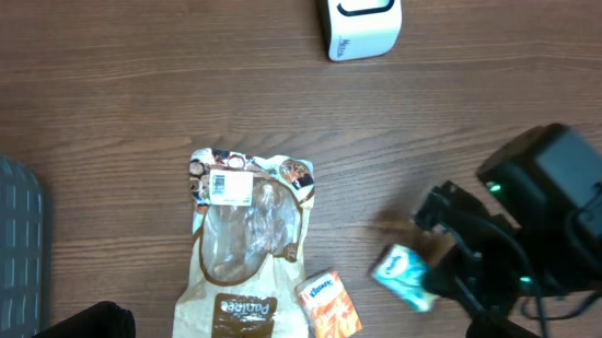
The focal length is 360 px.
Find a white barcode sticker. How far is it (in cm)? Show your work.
Pixel: (230, 182)
Endpoints: (210, 187), (252, 187)
Apparent size = 252 − 210 = 42 px
True size ≈ 4.7 cm
Distance = focal length × true size / apparent size = 360 × 4.7 / 42 = 40.3 cm
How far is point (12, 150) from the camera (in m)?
0.429
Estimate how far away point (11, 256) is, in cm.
32.8
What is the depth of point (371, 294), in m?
0.438
